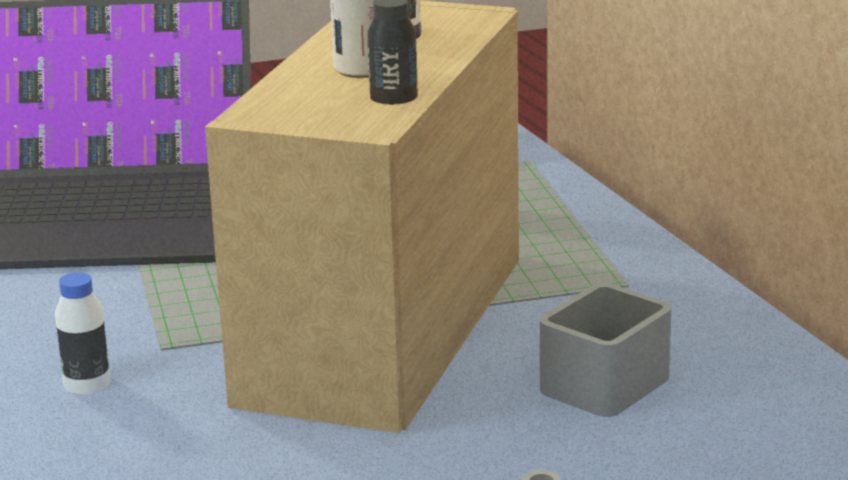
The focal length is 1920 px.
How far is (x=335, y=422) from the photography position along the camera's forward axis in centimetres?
173.5

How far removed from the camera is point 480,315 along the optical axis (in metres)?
1.917

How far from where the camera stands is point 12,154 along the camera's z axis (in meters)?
2.256

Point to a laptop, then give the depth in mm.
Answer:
[113,127], 2260 mm

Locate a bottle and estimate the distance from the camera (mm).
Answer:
(392, 54), 1670 mm

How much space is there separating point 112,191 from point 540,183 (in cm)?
49.4

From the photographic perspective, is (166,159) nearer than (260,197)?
No

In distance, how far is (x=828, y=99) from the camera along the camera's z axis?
6.905 ft

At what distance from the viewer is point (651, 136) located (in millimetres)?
2492

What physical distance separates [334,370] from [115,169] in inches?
25.34

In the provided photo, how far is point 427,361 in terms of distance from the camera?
176.3 centimetres

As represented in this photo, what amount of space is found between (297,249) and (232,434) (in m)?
0.187

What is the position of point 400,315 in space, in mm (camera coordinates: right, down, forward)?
(-21, 66, 1674)

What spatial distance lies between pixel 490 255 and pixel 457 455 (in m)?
0.301

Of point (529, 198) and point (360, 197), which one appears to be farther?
point (529, 198)

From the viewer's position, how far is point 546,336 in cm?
175.0

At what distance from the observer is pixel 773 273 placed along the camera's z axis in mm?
2280

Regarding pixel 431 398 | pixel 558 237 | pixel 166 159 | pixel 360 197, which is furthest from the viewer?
pixel 166 159

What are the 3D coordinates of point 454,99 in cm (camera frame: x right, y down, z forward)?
(2.8, -12.8, 175.2)
